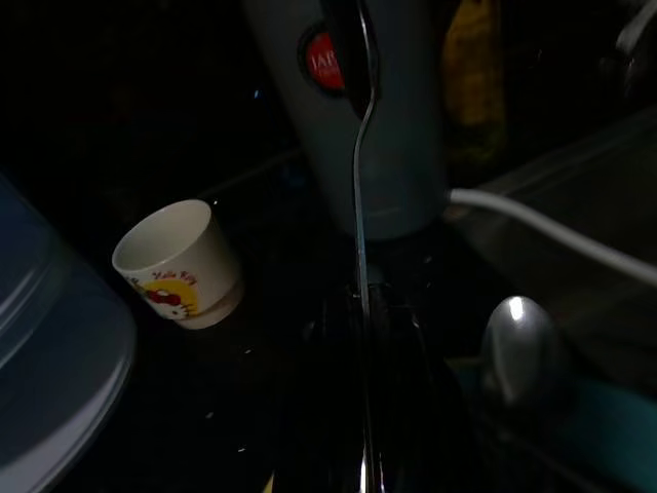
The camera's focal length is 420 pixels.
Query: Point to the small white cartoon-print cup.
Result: (x=179, y=263)
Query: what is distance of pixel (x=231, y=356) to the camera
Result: roughly 12.5 inches
